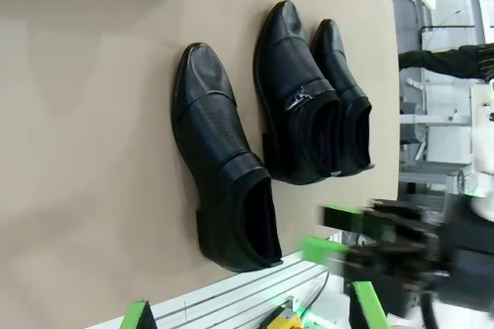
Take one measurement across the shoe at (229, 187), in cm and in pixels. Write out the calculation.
Real size ~ 26.8 cm
Opposite edges: (196, 43), (249, 270)
Size in pixels = sqrt((249 - 196)**2 + (270 - 43)**2) = 233 px
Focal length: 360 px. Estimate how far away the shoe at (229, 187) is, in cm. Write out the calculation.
Depth = focal length * real size / size in pixels = 360 * 26.8 / 233 = 41.4 cm
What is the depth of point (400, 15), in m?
3.017
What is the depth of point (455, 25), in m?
2.965
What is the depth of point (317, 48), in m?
0.564
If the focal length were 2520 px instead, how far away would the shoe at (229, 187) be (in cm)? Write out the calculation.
Depth = focal length * real size / size in pixels = 2520 * 26.8 / 233 = 289.9 cm
